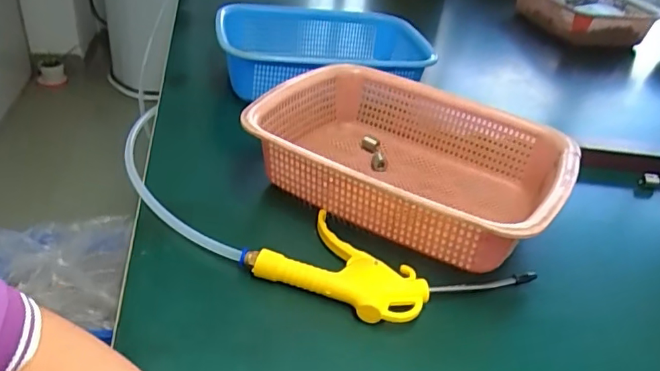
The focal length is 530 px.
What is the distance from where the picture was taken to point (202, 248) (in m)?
0.456

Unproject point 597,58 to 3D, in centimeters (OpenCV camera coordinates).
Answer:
(49.4, -23.4, 98.1)

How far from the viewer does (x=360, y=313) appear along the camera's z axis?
1.322 ft

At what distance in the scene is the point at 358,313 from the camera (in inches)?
15.90

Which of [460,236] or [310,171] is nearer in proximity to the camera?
[460,236]

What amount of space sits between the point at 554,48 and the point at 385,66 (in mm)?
455

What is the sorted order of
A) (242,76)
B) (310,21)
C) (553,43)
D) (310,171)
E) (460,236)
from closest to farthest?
(460,236)
(310,171)
(242,76)
(310,21)
(553,43)

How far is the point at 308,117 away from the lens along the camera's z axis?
0.602m

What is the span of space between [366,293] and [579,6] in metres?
0.830

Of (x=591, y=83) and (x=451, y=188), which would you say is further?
(x=591, y=83)

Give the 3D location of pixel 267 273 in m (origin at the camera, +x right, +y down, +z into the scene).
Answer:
(-0.051, 0.071, 0.429)

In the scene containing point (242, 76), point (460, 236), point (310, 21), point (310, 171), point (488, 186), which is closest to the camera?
point (460, 236)

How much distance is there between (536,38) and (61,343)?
0.948m

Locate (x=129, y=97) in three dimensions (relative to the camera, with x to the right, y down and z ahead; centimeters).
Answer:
(-98.9, -43.6, 262.0)

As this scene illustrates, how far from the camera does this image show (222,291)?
1.409ft

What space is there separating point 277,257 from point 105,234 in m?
0.983

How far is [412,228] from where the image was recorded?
0.445 m

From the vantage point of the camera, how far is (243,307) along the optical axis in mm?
415

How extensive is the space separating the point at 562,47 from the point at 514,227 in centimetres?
69.1

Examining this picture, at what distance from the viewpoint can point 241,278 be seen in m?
0.439

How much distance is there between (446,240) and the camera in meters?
0.435

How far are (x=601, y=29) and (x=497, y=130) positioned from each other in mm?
522

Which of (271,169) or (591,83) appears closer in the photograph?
(271,169)
